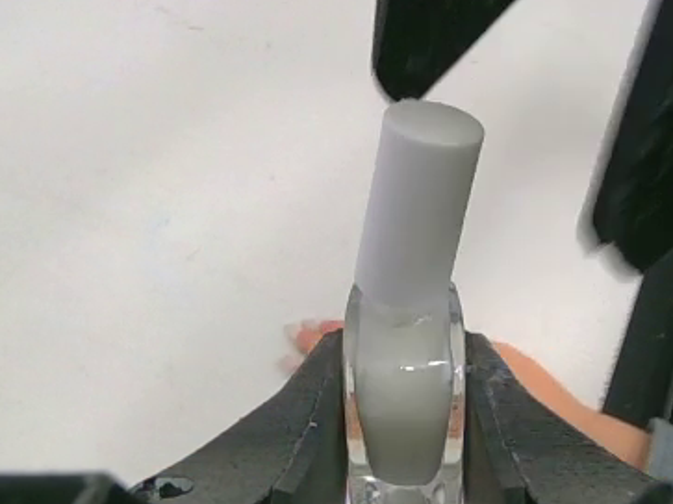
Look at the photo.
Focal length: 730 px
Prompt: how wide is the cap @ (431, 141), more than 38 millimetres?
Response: no

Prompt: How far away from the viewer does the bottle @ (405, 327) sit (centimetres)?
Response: 12.3 centimetres

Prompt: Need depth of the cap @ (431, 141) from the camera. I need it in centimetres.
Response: 10.9 centimetres

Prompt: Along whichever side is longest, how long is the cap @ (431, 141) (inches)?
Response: 1.3 inches

